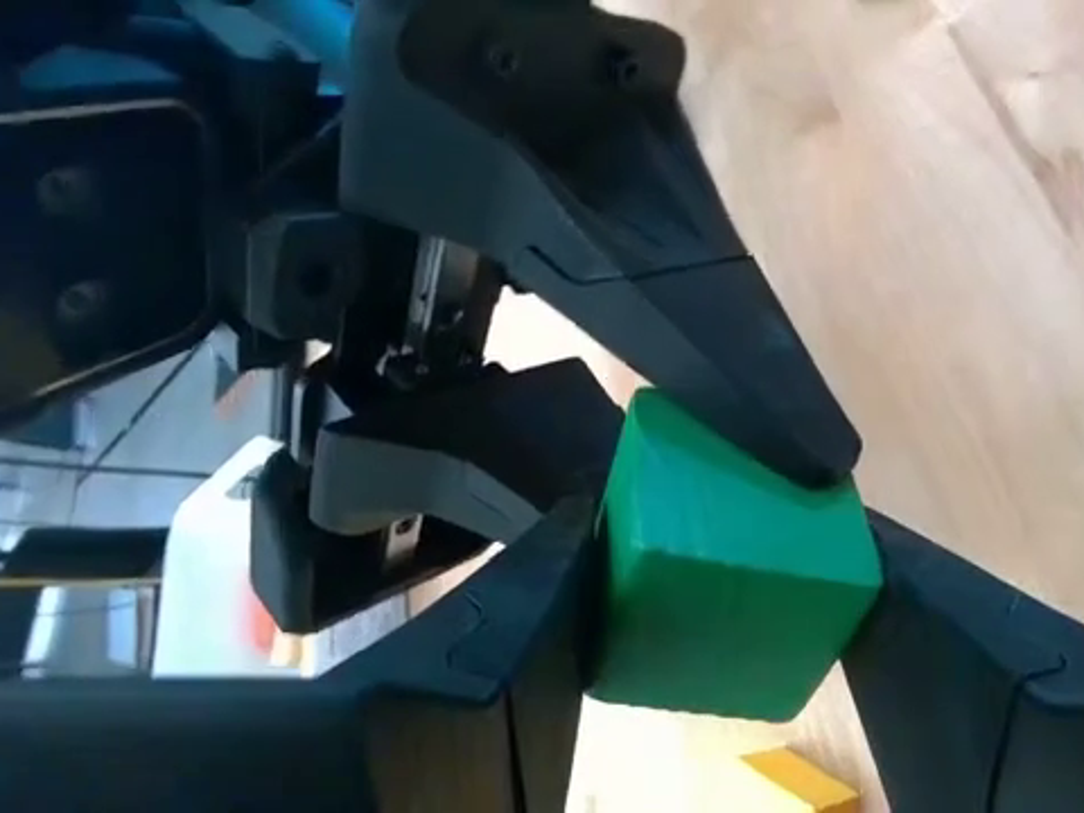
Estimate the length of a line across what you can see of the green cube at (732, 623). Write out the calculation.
Real size ≈ 3.2 cm
Edge pixels: (722, 715), (752, 462)
Size in pixels = √((752 − 722)² + (715 − 462)²) = 255 px
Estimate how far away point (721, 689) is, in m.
0.090
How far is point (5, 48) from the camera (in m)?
0.094
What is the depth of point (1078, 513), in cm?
20.4
